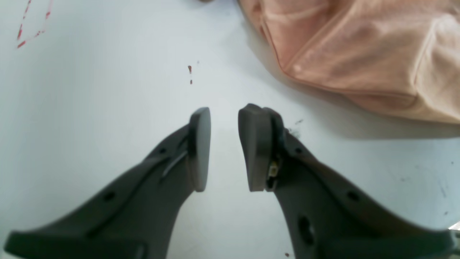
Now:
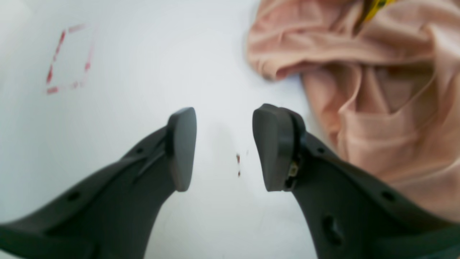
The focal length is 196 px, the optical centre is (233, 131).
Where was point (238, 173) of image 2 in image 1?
[190, 80]
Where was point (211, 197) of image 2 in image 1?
[167, 104]
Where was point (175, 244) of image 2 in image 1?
[137, 148]
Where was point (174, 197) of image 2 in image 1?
[135, 111]
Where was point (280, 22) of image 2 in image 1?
out of view
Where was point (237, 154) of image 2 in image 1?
[189, 65]
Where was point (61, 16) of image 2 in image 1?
out of view
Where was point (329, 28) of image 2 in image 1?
out of view
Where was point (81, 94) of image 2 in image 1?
[46, 44]
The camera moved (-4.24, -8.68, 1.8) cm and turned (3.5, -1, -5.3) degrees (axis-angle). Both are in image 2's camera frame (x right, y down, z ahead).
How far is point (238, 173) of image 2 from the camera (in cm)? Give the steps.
In image 1: (190, 80)
Lens distortion: small
Corrected for the turn = (190, 80) rotated by (-3.5, 1, 5.3) degrees = (198, 89)
Shift in y = 89 − 173 = -84 px
Pixels from centre = 89 − 131 = -42 px
Depth = (focal length × move down − pixels from centre × move ahead) ÷ shift = (196 × (-8.68) − (-42) × 1.8) ÷ (-84) = (-1701.28 − (-75.6)) ÷ (-84) = -1625.68 ÷ (-84) = 19.4 cm
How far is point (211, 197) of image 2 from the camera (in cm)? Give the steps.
In image 1: (167, 104)
Lens distortion: small
Corrected for the turn = (167, 104) rotated by (-3.5, 1, 5.3) degrees = (173, 110)
Shift in y = 110 − 197 = -87 px
Pixels from centre = 110 − 131 = -21 px
Depth = (focal length × move down − pixels from centre × move ahead) ÷ shift = (196 × (-8.68) − (-21) × 1.8) ÷ (-87) = (-1701.28 − (-37.8)) ÷ (-87) = -1663.48 ÷ (-87) = 19.1 cm
